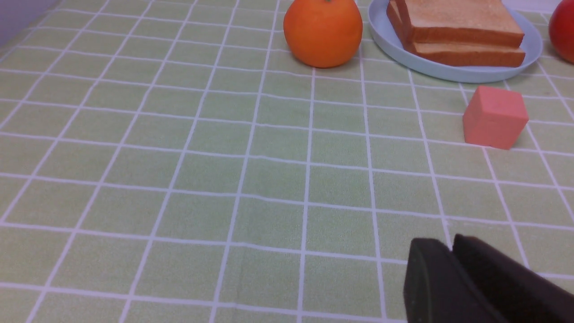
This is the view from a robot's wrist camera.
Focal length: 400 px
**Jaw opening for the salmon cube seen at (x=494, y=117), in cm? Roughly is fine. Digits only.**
5

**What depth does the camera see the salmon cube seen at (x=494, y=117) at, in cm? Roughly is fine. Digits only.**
32

